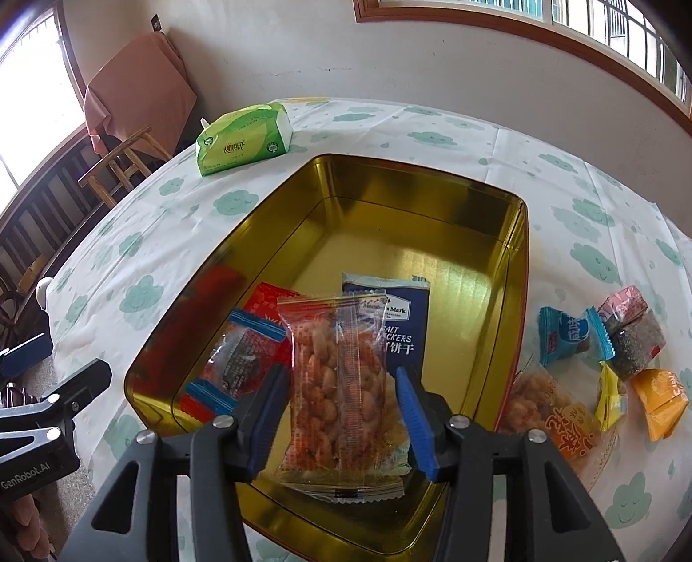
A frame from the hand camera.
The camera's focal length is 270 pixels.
* **Euclidean the surface at column 236, row 102–the surface at column 150, row 176:** 149.3 cm
* **the surface at column 321, row 506 distance from lens:** 10.7 cm
* **the surface at column 285, row 204 observed depth:** 20.5 cm
* **the surface at column 431, row 87 compared to the surface at column 141, row 332, nearer:** The surface at column 141, row 332
* **farthest of the surface at column 437, row 493 and the surface at column 236, row 102:** The surface at column 236, row 102
* **distance camera to the surface at column 150, row 176:** 42.1 cm
